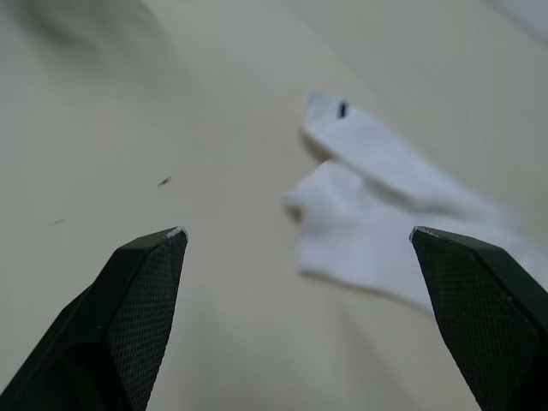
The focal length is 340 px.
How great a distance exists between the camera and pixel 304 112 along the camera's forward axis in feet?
0.92

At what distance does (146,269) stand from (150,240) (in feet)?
0.05

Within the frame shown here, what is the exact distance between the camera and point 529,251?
270mm

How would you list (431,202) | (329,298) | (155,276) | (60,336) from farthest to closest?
1. (431,202)
2. (329,298)
3. (155,276)
4. (60,336)

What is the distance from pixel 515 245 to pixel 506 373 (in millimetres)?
254

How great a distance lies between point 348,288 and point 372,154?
0.11m

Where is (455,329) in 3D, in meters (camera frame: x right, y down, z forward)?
(0.044, 0.030, 0.080)

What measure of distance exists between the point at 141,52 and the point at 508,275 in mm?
296

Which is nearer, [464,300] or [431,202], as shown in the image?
[464,300]

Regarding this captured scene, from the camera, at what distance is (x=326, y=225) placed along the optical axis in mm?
226

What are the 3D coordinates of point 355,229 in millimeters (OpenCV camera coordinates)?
(56, 17, 231)

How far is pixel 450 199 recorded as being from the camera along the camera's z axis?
0.876ft

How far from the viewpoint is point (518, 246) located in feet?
0.88

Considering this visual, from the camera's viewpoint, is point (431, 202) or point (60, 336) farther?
point (431, 202)

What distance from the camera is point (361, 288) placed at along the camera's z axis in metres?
0.21

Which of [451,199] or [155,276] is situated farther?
[451,199]

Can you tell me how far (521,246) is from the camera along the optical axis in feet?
0.89

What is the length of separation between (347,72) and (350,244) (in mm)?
204

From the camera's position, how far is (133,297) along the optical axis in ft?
0.21

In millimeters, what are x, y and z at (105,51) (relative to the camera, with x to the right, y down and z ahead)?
(-135, -122, 264)

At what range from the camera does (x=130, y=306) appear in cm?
6.4

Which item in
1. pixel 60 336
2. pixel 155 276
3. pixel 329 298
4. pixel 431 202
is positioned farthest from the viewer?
pixel 431 202
